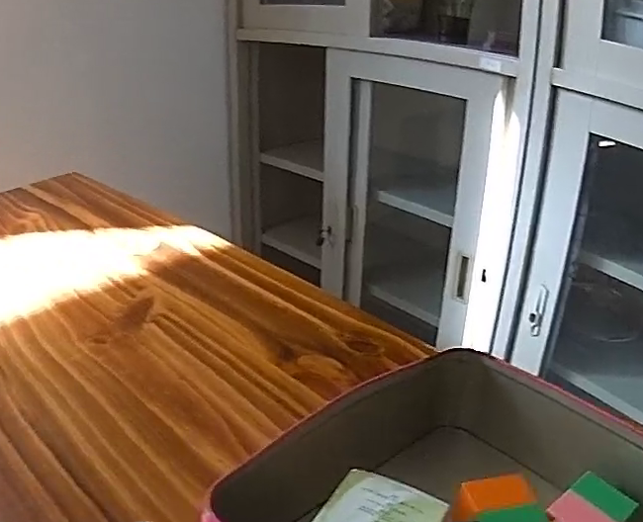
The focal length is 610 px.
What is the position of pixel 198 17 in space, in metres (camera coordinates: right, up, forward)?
(-0.295, 0.620, 1.414)

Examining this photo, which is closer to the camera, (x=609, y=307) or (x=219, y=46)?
(x=609, y=307)

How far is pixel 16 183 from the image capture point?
4.012 ft

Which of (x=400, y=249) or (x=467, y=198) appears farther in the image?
(x=400, y=249)

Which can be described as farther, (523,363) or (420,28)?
(420,28)

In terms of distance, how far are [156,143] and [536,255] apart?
93.0 centimetres

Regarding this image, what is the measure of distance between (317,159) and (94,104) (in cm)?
58.0

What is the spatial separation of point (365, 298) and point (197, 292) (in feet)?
3.347

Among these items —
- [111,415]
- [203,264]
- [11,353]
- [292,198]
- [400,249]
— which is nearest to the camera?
[111,415]

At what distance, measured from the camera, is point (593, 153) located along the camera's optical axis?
0.919m

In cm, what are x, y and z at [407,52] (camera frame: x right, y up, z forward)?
(16.4, 40.7, 112.0)

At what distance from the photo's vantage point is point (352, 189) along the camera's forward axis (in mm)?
1357

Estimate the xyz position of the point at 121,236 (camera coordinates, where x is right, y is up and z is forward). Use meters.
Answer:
(-0.198, 0.029, 0.582)

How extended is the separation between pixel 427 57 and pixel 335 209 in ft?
1.451

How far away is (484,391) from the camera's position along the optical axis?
309 millimetres

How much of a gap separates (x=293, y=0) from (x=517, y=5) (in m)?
0.552

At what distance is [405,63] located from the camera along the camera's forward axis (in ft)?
3.734

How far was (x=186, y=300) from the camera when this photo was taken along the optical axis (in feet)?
1.519

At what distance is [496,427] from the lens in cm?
31.1

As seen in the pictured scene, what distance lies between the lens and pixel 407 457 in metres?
0.308

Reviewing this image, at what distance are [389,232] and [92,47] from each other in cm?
80.4

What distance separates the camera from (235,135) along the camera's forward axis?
1588 millimetres

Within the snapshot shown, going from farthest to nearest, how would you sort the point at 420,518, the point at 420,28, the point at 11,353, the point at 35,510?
the point at 420,28 > the point at 11,353 > the point at 35,510 > the point at 420,518
